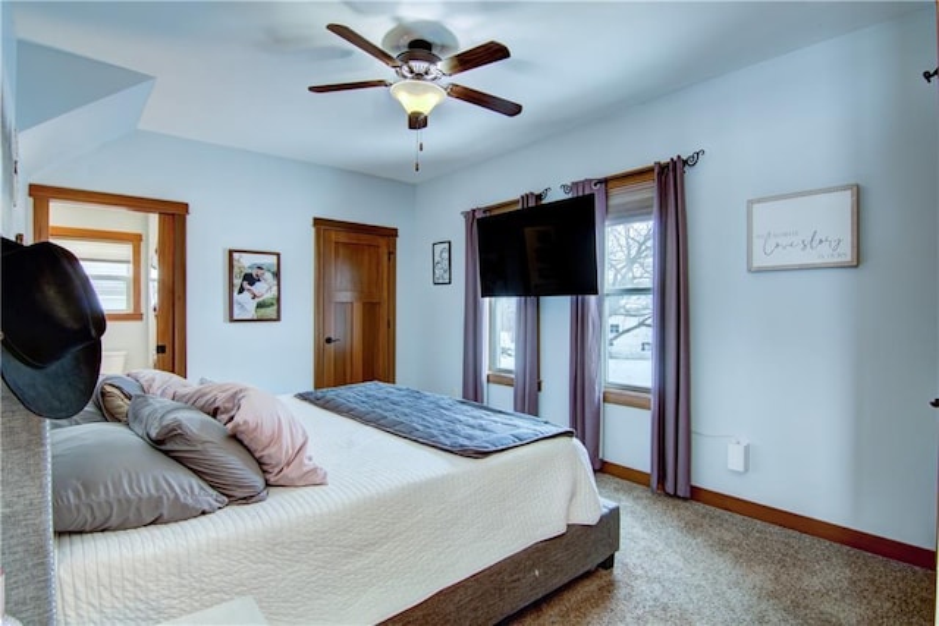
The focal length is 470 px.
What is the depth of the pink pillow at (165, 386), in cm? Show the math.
Edges: (129, 374), (190, 388)
Real size ≈ 29.8 cm
Size in pixels = √((190 − 129)² + (388 − 374)²) = 63 px
Depth = focal length × real size ÷ size in pixels = 470 × 29.8 ÷ 63 = 222.3 cm
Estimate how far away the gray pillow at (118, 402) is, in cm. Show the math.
Edges: (129, 376), (104, 419)
Real size ≈ 20.7 cm
Size in pixels = √((129 − 104)² + (419 − 376)²) = 50 px
Depth = focal length × real size ÷ size in pixels = 470 × 20.7 ÷ 50 = 194.6 cm
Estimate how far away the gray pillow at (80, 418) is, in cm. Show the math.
Edges: (49, 426), (105, 418)
Real size ≈ 23.1 cm
Size in pixels = √((105 − 49)² + (426 − 418)²) = 57 px
Depth = focal length × real size ÷ size in pixels = 470 × 23.1 ÷ 57 = 190.5 cm
